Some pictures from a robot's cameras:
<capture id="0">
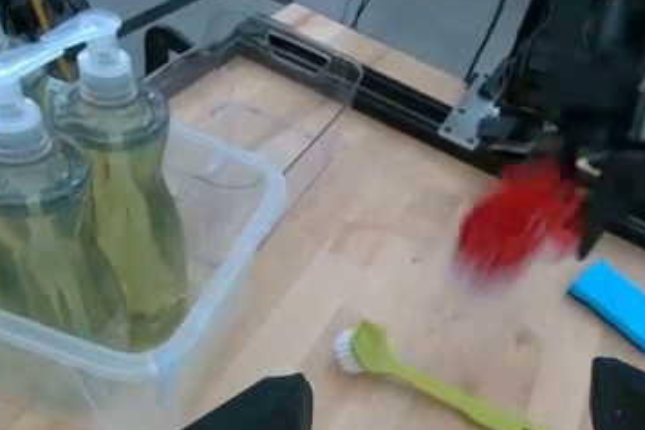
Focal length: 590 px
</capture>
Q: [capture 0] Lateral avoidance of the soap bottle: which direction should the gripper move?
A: right
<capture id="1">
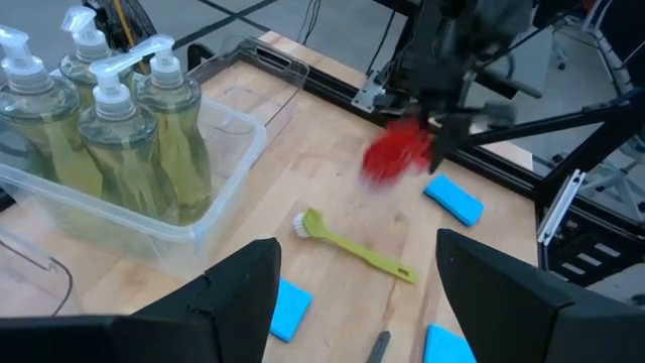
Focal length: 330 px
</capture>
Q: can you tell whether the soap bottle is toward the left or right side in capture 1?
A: left
